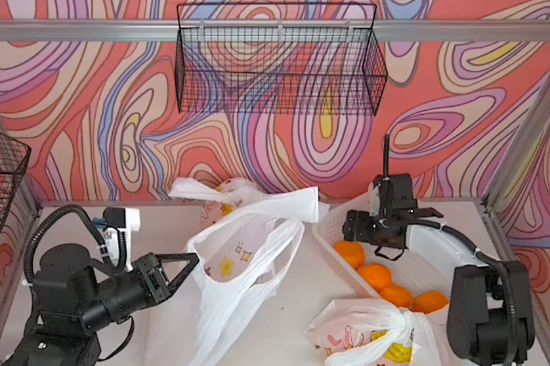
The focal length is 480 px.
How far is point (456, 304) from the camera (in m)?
0.655
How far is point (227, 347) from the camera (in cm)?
68.7
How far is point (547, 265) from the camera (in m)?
1.051
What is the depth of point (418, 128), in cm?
111.8
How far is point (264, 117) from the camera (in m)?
1.095
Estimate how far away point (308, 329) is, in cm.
97.9
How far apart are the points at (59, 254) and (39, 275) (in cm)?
3.7
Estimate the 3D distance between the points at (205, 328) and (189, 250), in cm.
12.0
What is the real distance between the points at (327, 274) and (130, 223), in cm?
56.1
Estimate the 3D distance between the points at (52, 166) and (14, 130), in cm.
12.3
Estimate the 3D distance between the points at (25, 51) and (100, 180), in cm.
34.8
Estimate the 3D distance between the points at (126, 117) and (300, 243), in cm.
65.2
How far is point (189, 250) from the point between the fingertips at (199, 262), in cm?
2.4
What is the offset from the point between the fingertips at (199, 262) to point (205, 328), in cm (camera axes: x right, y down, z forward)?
1.1, 9.2, -3.6
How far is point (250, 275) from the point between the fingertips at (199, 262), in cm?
10.7
